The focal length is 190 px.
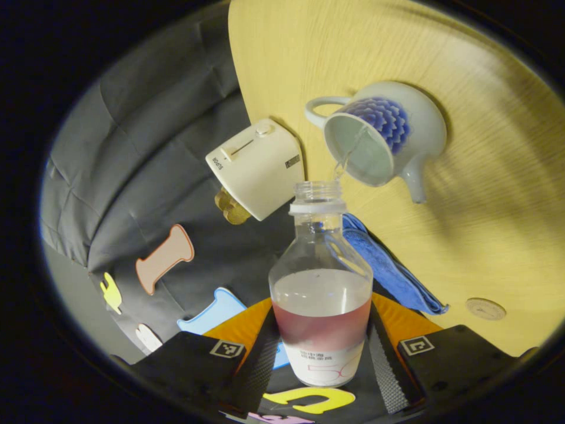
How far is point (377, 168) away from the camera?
0.13 meters

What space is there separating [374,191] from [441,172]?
141mm

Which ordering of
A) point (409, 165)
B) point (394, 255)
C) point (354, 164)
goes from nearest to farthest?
point (409, 165) → point (354, 164) → point (394, 255)

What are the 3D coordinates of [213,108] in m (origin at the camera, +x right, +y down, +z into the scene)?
(-0.212, -0.332, 0.439)

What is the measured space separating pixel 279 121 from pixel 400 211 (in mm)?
292

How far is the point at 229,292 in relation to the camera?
488mm

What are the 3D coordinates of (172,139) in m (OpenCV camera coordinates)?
(-0.315, -0.223, 0.420)

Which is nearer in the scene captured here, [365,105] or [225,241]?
[365,105]

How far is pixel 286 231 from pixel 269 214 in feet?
0.25

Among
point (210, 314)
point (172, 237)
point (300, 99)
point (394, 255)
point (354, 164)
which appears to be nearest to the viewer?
point (354, 164)

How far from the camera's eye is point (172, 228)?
0.58 meters

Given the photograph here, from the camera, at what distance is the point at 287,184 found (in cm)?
43.0

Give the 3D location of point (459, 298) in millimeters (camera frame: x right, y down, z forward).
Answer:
(355, 209, 217)

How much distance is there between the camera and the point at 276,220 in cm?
54.3

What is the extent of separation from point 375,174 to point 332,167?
0.684 feet

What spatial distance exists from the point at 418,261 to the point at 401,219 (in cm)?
12.8

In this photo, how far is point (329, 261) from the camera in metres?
0.09

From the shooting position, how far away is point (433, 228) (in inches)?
7.80

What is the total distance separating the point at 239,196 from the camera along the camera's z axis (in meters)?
0.35

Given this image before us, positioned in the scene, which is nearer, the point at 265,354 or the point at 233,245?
the point at 265,354

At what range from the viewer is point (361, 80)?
122 millimetres

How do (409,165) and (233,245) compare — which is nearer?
(409,165)

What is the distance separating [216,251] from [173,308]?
30.7 centimetres
